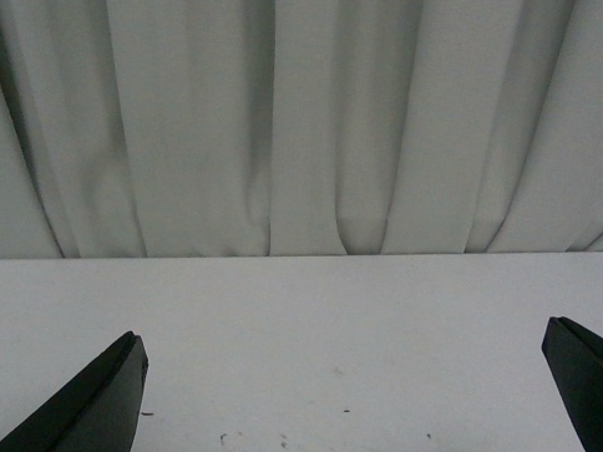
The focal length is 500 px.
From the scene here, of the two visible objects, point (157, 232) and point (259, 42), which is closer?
point (259, 42)

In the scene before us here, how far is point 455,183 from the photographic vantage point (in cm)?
51.5

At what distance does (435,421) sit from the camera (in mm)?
391

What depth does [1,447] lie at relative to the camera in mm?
66

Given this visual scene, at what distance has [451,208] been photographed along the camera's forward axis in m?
0.537

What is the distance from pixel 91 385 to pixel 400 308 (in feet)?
1.483

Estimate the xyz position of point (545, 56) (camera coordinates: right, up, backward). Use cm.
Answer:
(22.4, 15.6, -46.1)

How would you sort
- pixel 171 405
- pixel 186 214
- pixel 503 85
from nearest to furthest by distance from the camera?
1. pixel 171 405
2. pixel 503 85
3. pixel 186 214

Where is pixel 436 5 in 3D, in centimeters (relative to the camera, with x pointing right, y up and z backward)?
(11.2, 18.3, -41.3)

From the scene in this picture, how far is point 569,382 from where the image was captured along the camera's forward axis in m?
0.094

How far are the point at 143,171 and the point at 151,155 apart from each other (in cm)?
2.2

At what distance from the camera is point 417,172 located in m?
0.508

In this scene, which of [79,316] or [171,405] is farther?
[79,316]

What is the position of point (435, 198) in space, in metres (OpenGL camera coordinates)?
(0.141, 0.029, -0.529)

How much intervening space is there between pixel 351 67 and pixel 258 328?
261 mm

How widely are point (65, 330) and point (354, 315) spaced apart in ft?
0.934

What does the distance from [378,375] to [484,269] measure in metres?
0.210

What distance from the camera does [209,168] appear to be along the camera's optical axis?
1.649 ft

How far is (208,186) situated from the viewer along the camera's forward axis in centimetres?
51.6

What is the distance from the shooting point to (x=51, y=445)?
0.221 ft

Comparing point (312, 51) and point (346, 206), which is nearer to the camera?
point (312, 51)

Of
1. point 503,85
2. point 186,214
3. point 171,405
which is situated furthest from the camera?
point 186,214

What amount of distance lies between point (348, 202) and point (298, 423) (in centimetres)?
24.4
